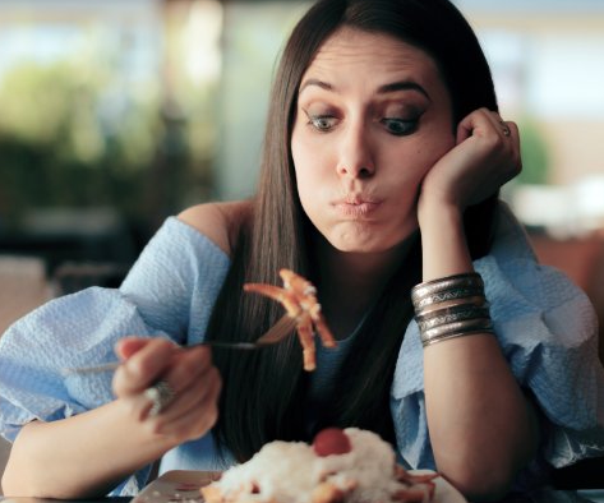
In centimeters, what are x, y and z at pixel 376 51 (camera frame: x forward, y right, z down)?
(135, 9, -24)

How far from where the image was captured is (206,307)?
144 centimetres

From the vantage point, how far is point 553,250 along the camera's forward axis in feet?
8.83

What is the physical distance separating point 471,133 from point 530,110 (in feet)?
21.6

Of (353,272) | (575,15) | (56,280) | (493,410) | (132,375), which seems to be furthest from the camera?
(575,15)

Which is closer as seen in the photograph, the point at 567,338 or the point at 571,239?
the point at 567,338

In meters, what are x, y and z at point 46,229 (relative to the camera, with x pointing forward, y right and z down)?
(8.39, -1.90, -0.17)

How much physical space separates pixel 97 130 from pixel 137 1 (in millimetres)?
1050

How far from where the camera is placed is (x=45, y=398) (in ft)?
4.17

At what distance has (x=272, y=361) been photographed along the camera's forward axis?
1.39 meters

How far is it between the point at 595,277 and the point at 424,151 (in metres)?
1.33

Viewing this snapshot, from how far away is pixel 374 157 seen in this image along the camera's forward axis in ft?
4.24

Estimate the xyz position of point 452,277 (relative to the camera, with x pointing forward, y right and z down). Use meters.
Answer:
(1.24, 0.17, 0.03)

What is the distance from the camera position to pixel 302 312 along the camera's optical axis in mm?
1050

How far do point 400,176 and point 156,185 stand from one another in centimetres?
642

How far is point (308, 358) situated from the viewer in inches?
40.1

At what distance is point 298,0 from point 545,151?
6.59ft

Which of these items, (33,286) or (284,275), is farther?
(33,286)

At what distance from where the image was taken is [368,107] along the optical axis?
1.29 metres

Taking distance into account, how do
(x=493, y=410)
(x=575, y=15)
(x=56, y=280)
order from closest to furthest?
1. (x=493, y=410)
2. (x=56, y=280)
3. (x=575, y=15)

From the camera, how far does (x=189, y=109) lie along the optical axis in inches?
299

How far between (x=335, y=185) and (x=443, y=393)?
0.27 meters

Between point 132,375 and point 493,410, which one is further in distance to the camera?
point 493,410
